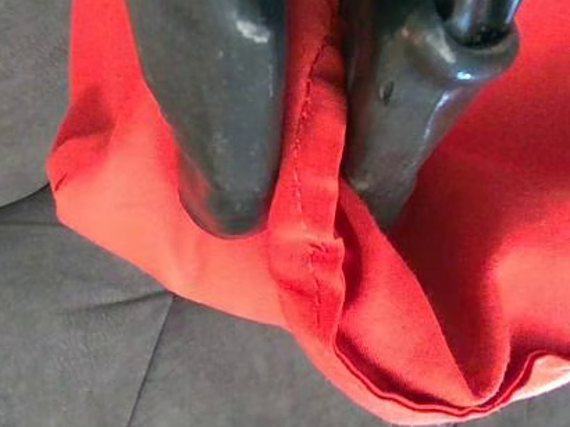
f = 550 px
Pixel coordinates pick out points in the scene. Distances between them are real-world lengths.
The segment joining point <363, 264> and point <565, 75> has a length of 6.4cm.
Measured from the camera, point <2, 74> is 33.4cm away.
Depth-wise, of point <547, 128> and point <4, 302>, the nearer is point <547, 128>.
The depth at point <449, 52> is 5.6cm.
